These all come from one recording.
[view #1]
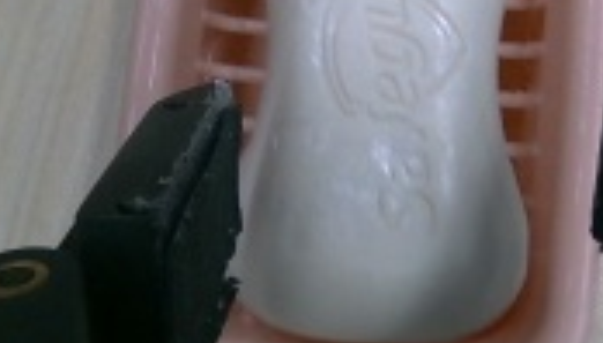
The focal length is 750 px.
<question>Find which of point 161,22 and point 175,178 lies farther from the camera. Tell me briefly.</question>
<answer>Point 161,22 is farther.</answer>
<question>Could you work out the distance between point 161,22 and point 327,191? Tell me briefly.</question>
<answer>Straight line: 4.8cm.</answer>
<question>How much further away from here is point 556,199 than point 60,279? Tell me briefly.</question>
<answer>About 6.1cm.</answer>
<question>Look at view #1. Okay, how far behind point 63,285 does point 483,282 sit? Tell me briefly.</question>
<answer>5.1cm behind.</answer>
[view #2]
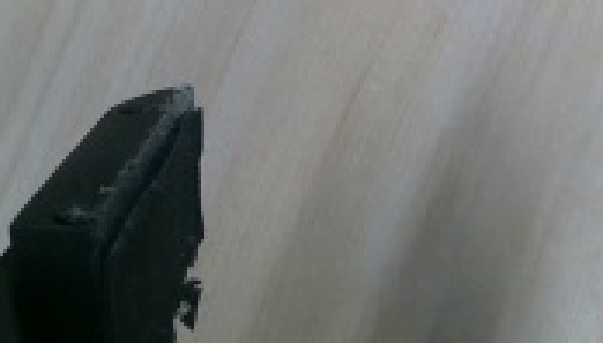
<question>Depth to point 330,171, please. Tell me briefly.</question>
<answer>Estimated at 14.3cm.</answer>
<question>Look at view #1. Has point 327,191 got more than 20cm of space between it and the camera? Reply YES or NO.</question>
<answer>NO</answer>
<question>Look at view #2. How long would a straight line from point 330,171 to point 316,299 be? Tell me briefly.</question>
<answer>Straight line: 2.4cm.</answer>
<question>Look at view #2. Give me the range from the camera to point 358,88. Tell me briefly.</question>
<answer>Depth: 14.5cm.</answer>
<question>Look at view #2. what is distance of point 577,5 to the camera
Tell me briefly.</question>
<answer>14.4cm.</answer>
